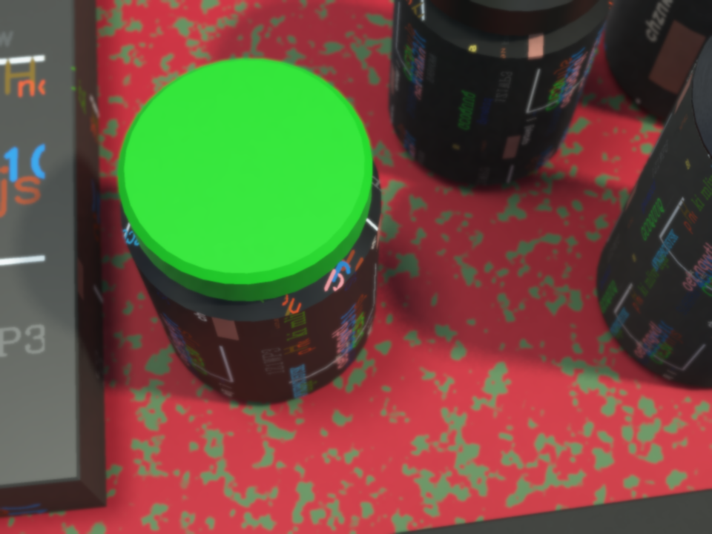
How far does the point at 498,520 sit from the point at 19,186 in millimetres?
172

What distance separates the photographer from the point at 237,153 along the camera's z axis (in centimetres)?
28.2

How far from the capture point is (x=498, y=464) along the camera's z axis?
35.1 centimetres

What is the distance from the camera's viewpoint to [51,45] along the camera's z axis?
0.364m

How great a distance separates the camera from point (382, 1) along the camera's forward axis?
1.371ft

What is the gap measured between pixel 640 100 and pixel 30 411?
22.5 centimetres

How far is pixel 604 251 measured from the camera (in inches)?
14.20

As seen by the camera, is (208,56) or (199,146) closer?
(199,146)

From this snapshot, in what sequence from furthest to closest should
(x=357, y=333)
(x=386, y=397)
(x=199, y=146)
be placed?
(x=386, y=397) → (x=357, y=333) → (x=199, y=146)

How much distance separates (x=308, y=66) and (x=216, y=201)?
0.468 ft

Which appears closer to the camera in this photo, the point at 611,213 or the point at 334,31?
the point at 611,213

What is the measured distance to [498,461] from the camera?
352 mm

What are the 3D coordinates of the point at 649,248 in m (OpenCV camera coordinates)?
(0.080, -0.005, 0.311)

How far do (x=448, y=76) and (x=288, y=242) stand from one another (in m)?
0.086

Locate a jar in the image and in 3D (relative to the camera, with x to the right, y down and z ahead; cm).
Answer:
(254, 225), at (-2.4, -1.0, 27.4)

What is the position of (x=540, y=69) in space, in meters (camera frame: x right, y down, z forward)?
(0.051, -0.055, 0.319)

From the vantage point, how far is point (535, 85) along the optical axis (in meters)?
0.327

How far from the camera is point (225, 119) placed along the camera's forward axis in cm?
28.6
